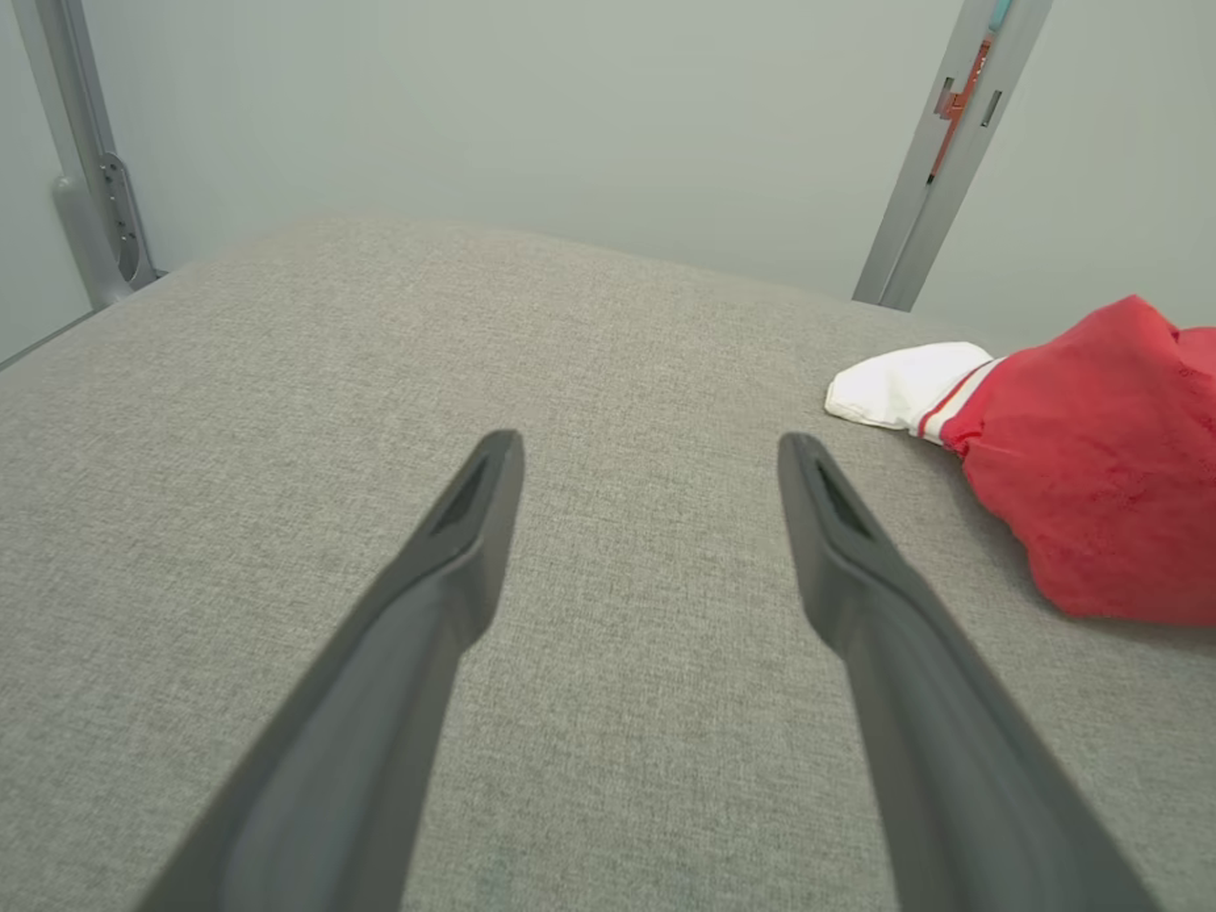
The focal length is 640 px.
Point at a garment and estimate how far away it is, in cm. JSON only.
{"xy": [1158, 480], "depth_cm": 21.9}
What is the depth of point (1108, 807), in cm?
19.0
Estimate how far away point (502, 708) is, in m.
0.188
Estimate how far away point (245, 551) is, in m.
0.215
